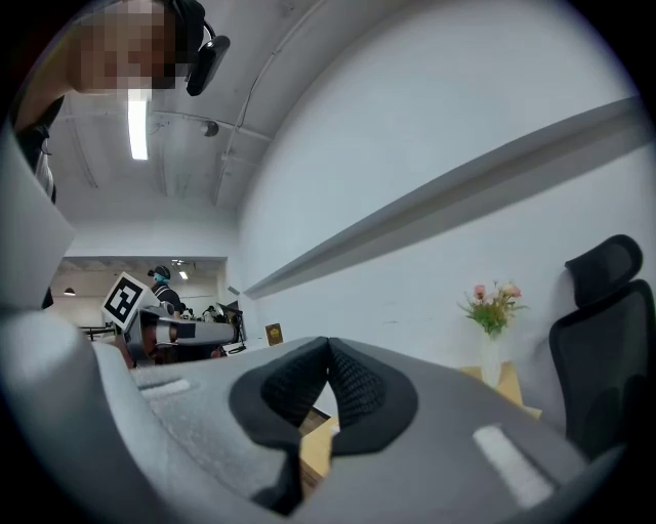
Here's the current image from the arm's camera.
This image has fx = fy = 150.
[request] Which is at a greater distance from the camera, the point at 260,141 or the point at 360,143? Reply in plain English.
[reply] It would be the point at 260,141.
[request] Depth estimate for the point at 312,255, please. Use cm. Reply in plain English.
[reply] I'd estimate 113 cm.
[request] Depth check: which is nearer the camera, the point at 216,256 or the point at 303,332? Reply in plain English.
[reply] The point at 303,332 sits closer.
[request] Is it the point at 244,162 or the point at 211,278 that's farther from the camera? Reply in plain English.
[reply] I think the point at 211,278.
